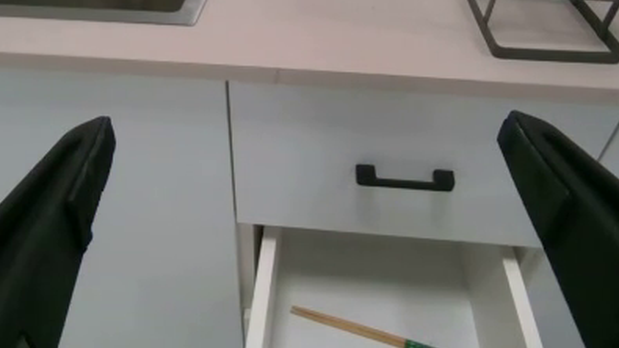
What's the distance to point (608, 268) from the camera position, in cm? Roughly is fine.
9 centimetres

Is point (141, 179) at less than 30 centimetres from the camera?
no

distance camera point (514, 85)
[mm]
454 millimetres

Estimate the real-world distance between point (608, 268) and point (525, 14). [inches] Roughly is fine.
20 inches

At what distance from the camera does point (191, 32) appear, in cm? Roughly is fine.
49 centimetres

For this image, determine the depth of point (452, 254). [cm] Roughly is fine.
80 centimetres

